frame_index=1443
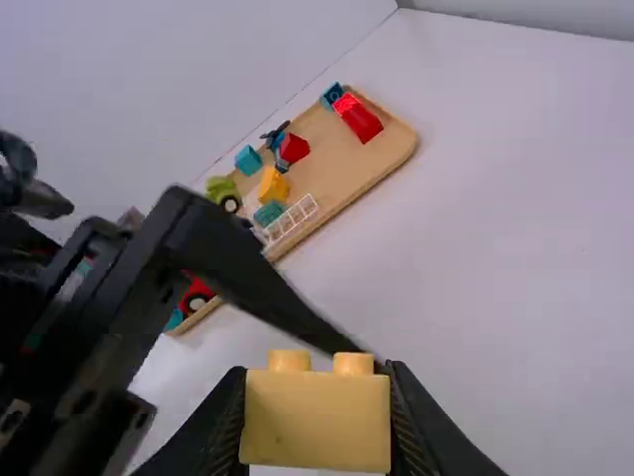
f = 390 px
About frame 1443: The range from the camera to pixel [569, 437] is 19.7 cm.
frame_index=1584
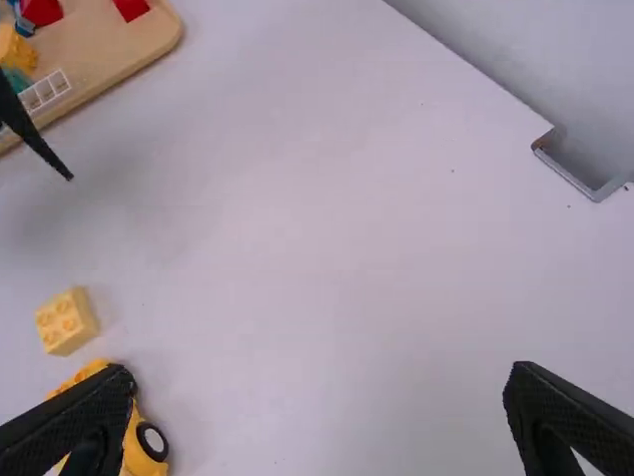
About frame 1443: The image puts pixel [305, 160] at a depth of 54.8 cm.
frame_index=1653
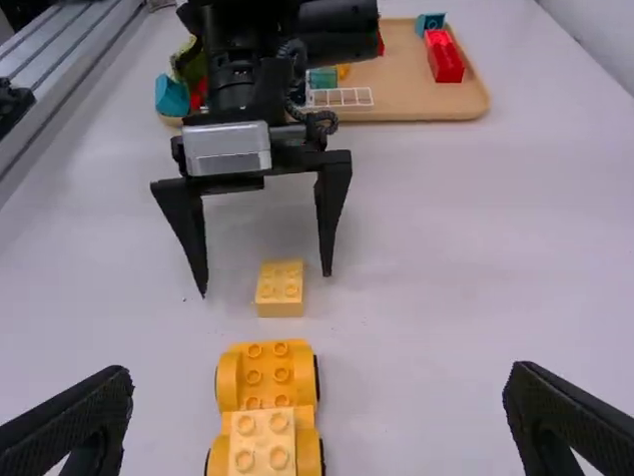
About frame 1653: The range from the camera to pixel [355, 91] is 44.7 cm.
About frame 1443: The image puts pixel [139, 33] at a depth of 62.0 cm.
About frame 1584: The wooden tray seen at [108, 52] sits 43.6 cm from the camera.
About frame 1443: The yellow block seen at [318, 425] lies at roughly 8.2 cm from the camera.
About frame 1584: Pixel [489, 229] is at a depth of 28.4 cm.
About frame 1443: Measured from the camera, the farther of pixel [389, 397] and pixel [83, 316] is pixel [83, 316].
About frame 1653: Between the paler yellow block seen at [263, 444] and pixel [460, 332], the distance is 15.0 cm.
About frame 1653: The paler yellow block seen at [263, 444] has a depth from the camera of 18.7 cm.
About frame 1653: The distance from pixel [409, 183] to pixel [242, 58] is 18.6 cm.
